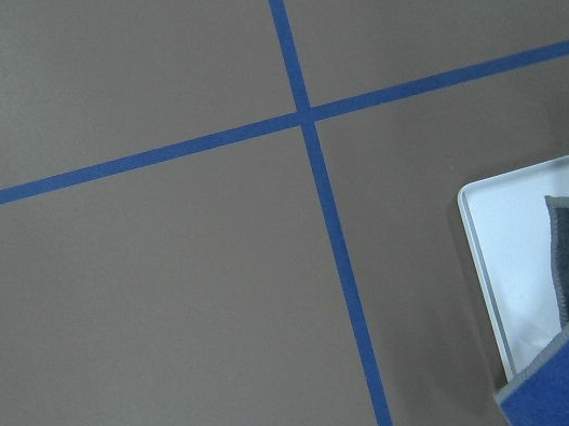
Q1. Is pixel x=53, y=150 less than 0.62m out from the lens? (Y/N)
A1. Y

Q2. Is pixel x=393, y=284 more than 0.18m from where the picture was taken? (Y/N)
A2. Y

Q3. Depth of pixel x=218, y=49 from the viewer?
A3. 0.360m

Q4. what is distance between pixel x=53, y=150 and pixel x=393, y=284
A4. 0.259m

Q5. How far is pixel x=62, y=119 to pixel x=3, y=175?
A5. 0.058m

